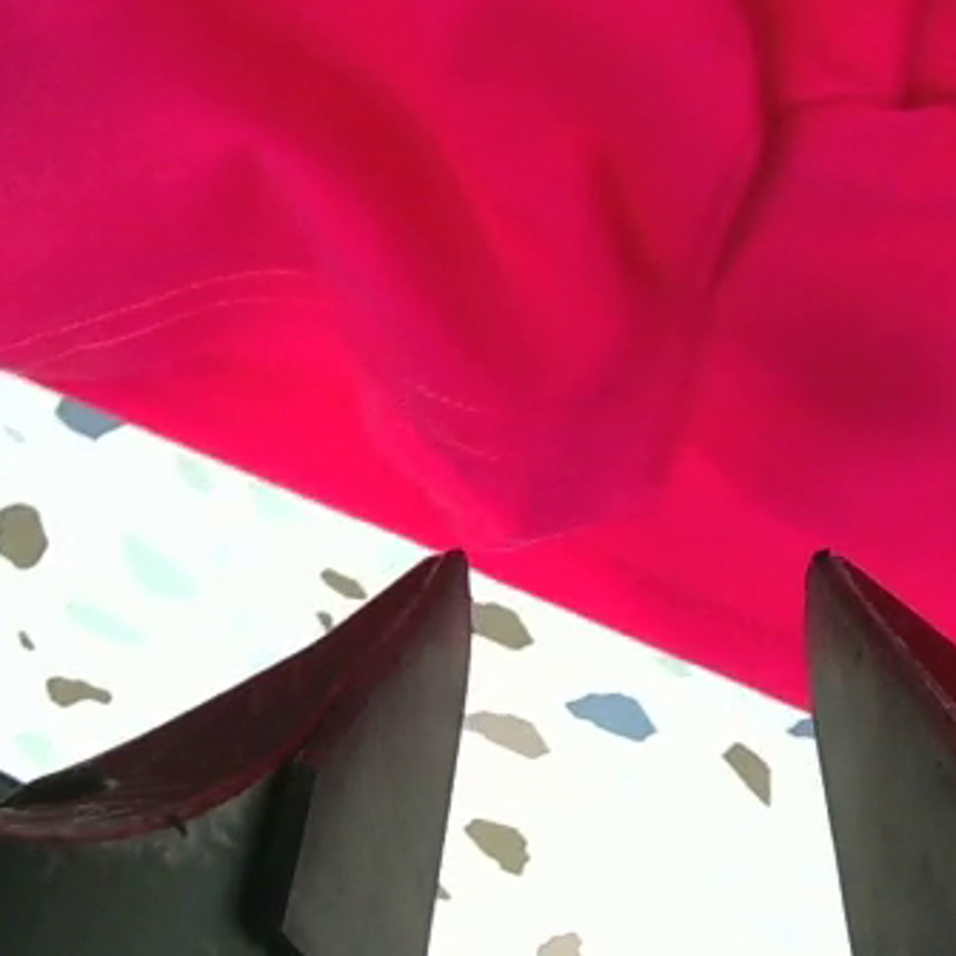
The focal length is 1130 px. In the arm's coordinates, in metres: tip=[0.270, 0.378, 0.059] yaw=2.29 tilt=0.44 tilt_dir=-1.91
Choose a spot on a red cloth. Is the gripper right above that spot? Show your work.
Red cloth: at (652, 172)
Going straight down, the gripper lands at: (692, 445)
Error right in the image ~ -0.004 m
Error up in the image ~ 0.047 m
Image right, in the arm's axes = (cos(yaw), sin(yaw)) = (cos(2.29), sin(2.29)) = (-0.659, 0.752)
Image up, in the arm's axes = (-sin(yaw), cos(yaw)) = (-0.752, -0.659)
Move = error right * image right + error up * image up = -0.004 * (-0.659, 0.752) + 0.047 * (-0.752, -0.659) = (-0.033, -0.034) m
New position = tip + move = (0.270, 0.378) + (-0.033, -0.034) = (0.237, 0.344) m
Length of the move = sqrt((-0.033)**2 + (-0.034)**2) = 0.047 m
Lined up (within 0.02 m)? 0.047 >= 0.02, so no
